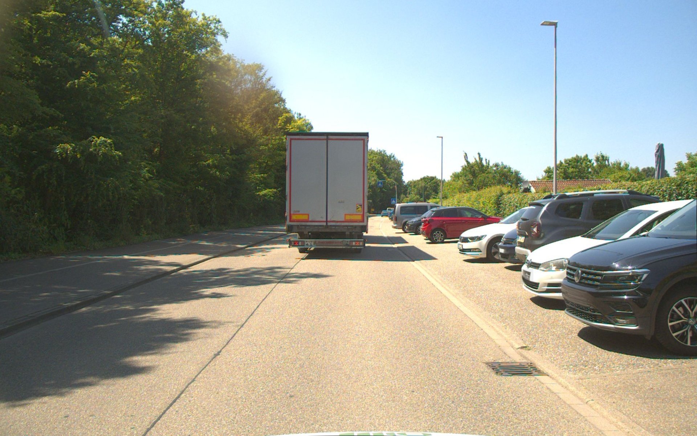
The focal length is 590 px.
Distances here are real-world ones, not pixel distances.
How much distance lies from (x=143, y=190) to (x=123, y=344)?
21622mm

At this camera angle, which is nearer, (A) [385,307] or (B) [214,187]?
(A) [385,307]

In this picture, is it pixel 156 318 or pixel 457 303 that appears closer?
pixel 156 318

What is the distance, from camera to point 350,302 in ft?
31.0

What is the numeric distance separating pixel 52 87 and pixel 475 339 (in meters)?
20.1

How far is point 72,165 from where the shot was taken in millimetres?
20241

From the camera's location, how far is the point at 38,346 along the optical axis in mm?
6944

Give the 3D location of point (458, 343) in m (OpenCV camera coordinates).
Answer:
(1.20, 1.42, 6.77)

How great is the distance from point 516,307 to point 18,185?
17204 mm

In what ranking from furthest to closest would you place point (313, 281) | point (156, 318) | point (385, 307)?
1. point (313, 281)
2. point (385, 307)
3. point (156, 318)

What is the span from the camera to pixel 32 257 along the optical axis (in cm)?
1573

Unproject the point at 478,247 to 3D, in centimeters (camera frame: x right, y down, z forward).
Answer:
(338, 86, 1593)

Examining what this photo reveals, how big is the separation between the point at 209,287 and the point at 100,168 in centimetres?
1111

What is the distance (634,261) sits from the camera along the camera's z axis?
6.05 meters

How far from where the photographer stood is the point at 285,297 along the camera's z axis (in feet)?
32.4

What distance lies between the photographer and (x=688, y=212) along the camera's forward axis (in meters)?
7.43

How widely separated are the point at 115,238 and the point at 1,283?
1198 cm

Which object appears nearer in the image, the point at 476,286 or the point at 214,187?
the point at 476,286

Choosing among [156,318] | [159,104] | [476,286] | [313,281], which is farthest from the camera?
[159,104]

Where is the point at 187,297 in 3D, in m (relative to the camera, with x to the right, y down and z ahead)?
(-2.98, 1.40, 10.46)

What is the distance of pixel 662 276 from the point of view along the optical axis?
591 centimetres

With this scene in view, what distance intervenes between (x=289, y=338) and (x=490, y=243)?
9918 millimetres

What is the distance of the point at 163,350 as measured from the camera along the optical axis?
21.3 ft
